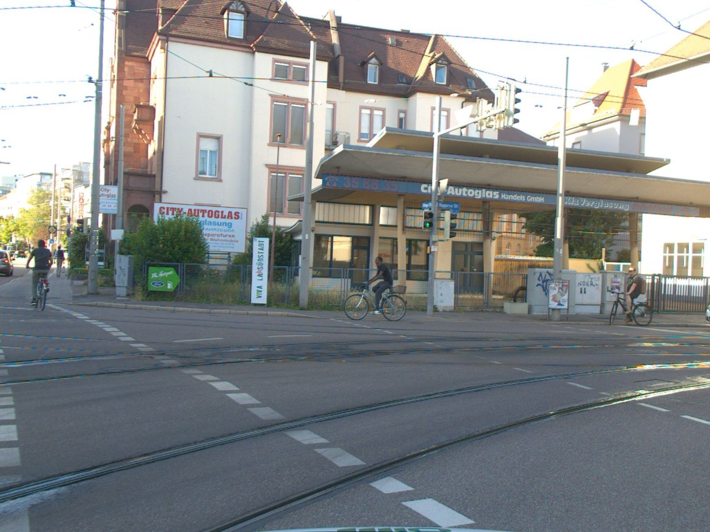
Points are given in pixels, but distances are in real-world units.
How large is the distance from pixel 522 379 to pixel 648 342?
718 centimetres

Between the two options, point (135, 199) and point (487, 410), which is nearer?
point (487, 410)

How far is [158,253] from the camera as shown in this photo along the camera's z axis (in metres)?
23.9

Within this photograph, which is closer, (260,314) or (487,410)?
(487,410)

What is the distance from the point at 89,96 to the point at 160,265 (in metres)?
7.04

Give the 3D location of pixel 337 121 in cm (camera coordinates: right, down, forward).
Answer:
(-119, -958, 4960)

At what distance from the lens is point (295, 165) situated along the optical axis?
42.3 m

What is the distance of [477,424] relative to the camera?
23.1 feet

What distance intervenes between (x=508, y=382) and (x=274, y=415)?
151 inches

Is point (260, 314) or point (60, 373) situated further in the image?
point (260, 314)

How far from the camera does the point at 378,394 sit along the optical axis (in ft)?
27.5

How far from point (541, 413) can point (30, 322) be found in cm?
1141

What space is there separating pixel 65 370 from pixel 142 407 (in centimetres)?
274

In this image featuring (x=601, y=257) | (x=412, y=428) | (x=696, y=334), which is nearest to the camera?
(x=412, y=428)

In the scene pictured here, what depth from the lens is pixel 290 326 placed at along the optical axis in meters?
16.7

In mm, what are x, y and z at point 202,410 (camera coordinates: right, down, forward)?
(-1494, 1350, 7026)

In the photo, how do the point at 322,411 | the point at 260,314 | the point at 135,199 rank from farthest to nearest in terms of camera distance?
the point at 135,199 → the point at 260,314 → the point at 322,411

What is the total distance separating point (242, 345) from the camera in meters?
12.8

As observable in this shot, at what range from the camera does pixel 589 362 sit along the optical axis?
12.1m

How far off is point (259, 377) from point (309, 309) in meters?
13.8

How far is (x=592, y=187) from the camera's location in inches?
1053

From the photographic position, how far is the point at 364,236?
118 feet

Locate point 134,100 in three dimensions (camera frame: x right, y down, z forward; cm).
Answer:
(-1374, -983, 4467)
